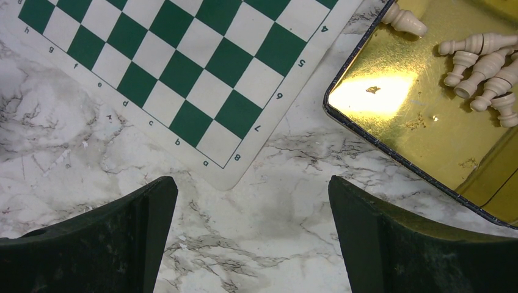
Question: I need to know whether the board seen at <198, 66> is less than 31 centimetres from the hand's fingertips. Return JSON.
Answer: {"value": true}

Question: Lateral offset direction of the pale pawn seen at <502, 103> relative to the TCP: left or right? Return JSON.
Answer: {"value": "right"}

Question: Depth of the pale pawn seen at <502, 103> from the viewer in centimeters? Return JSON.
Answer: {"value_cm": 20.9}

